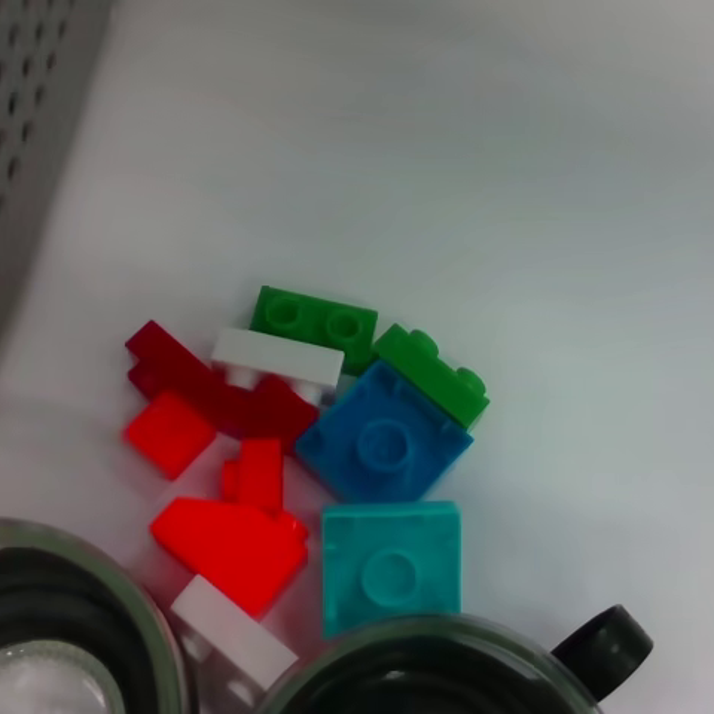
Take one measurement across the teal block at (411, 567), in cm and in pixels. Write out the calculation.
Actual size ≈ 3.2 cm
Endpoints: (321, 572), (461, 565)
Size in pixels = √((461 − 321)² + (572 − 565)²) = 140 px
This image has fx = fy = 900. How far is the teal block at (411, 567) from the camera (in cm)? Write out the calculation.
Distance from the camera = focal length × actual size / size in pixels = 900 × 3.2 / 140 = 20.6 cm
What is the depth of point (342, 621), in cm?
20.4
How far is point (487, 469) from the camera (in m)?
0.23
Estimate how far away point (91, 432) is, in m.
0.23
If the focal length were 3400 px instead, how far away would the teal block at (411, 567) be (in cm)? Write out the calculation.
Distance from the camera = focal length × actual size / size in pixels = 3400 × 3.2 / 140 = 77.7 cm
